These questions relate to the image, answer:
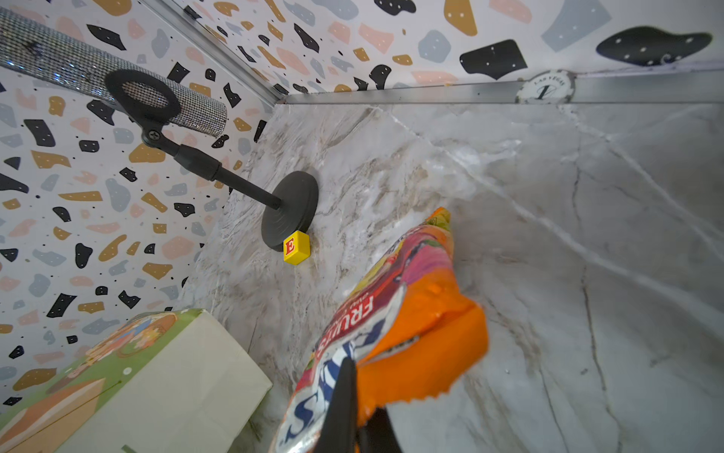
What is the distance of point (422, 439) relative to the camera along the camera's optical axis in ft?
0.543

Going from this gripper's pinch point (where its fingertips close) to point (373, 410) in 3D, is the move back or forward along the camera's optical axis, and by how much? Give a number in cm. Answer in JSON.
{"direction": "back", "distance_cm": 2.7}

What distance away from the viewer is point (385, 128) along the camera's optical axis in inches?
11.88

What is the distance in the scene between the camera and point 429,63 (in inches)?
10.81

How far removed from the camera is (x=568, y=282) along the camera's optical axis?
5.72 inches

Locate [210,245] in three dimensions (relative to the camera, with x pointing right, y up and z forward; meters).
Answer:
(-0.320, -0.043, 0.555)

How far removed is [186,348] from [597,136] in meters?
0.344

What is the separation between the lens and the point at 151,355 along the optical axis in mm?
206

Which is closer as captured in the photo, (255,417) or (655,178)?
(655,178)

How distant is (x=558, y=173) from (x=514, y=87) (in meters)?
0.098

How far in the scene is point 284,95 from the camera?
61.9 cm

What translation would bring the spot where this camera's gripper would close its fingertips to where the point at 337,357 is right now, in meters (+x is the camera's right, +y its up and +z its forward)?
(-0.006, 0.003, 0.003)

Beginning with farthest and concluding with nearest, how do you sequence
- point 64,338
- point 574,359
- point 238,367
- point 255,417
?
point 64,338, point 255,417, point 238,367, point 574,359

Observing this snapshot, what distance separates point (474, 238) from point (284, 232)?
0.780 ft

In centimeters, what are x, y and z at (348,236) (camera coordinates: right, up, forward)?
(-0.9, -1.2, 27.9)

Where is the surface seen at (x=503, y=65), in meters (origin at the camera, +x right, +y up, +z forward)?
(0.133, 0.135, 0.229)

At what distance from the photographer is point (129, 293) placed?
1.933ft

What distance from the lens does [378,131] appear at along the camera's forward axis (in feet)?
1.009

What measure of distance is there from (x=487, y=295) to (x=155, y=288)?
0.736m

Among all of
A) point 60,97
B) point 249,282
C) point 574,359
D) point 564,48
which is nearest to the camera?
point 574,359

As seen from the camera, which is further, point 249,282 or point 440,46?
point 249,282

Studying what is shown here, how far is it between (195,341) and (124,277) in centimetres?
51.9

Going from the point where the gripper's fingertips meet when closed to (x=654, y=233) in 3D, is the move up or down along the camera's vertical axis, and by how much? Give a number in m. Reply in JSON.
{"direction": "up", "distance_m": 0.046}

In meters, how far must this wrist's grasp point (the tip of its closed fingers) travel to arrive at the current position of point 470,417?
0.109

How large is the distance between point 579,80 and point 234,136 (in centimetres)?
63.9

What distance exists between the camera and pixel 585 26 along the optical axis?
0.170 metres

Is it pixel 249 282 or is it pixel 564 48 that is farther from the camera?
pixel 249 282
